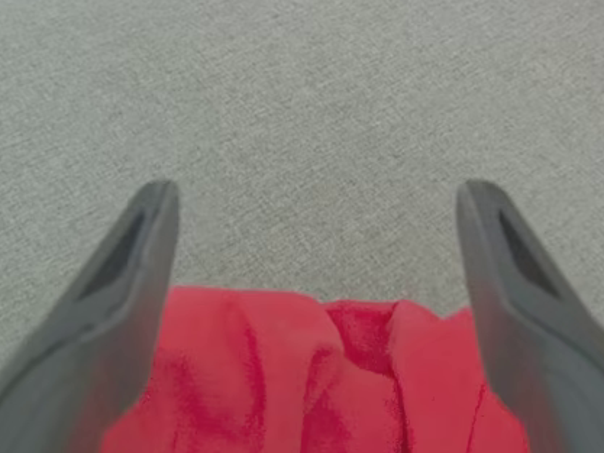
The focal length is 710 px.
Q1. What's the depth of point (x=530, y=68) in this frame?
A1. 33cm

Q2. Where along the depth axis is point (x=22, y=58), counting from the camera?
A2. 30cm

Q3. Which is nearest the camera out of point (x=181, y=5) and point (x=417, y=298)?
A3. point (x=417, y=298)

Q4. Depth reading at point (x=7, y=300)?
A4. 24cm

